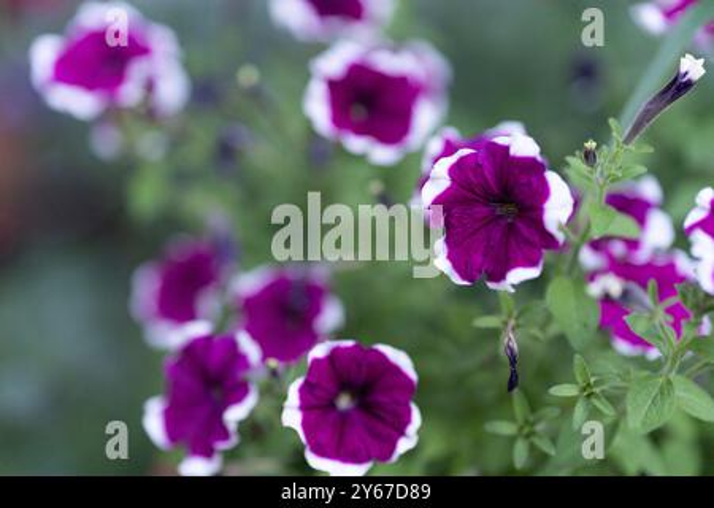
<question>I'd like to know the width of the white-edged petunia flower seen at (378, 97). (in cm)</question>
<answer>Approx. 5.2 centimetres.</answer>
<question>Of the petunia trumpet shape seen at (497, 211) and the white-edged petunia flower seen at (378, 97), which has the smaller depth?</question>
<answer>The petunia trumpet shape.</answer>
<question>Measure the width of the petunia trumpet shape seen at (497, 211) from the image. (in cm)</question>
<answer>Approx. 5.1 centimetres.</answer>
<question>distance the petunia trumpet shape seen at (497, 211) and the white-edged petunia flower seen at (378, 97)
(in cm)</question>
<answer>Approx. 14.2 centimetres.</answer>
